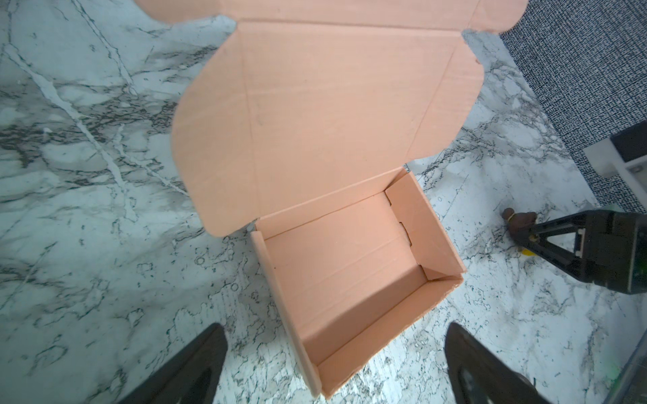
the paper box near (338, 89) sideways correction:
0.004 meters right
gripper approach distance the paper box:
0.060 meters
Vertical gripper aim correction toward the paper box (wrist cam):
up
